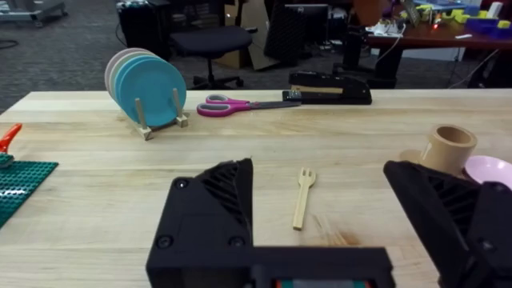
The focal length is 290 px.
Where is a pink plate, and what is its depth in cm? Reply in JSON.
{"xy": [488, 168], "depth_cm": 43.1}
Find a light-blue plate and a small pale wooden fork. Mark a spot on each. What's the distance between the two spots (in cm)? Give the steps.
Light-blue plate: at (152, 77), depth ≈ 48.8 cm
Small pale wooden fork: at (306, 175), depth ≈ 42.7 cm
Offset across the image ≈ 29.4 cm
Depth offset = 48.8 - 42.7 = 6.1 cm
Total distance = √(offset across the image² + depth offset²) = √(29.4² + 6.1²) = 30.0 cm
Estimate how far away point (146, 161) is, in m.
0.457
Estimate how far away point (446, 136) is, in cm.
43.6
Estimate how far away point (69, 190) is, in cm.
40.5
